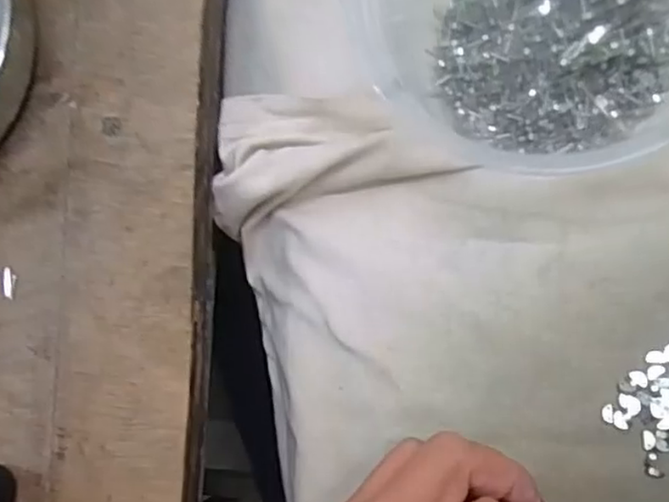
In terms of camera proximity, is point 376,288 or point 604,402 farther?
point 376,288

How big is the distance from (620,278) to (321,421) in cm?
12.6

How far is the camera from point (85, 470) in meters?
0.240

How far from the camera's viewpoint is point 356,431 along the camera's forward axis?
9.73 inches

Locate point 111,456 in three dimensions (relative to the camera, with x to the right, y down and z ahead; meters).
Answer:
(-0.083, 0.078, 0.241)

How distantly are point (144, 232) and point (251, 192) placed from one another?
0.139 ft

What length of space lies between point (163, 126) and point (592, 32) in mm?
160

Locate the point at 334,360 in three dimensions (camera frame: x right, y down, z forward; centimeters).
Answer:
(0.1, 4.5, 25.6)

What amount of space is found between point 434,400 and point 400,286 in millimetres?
45

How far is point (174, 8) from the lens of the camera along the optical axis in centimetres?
27.0

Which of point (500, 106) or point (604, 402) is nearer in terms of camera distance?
point (604, 402)

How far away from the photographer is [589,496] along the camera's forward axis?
21.7 cm

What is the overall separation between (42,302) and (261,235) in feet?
0.290

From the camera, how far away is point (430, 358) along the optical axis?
0.788 ft

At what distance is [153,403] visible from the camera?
0.240 metres

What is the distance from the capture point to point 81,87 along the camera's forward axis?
27.2cm

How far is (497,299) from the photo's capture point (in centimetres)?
23.9

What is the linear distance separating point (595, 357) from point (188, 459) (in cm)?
15.3

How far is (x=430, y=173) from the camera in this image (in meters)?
0.262

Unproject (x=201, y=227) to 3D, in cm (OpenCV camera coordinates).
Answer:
(-4.9, -0.7, 25.4)

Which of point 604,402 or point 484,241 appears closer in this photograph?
point 604,402
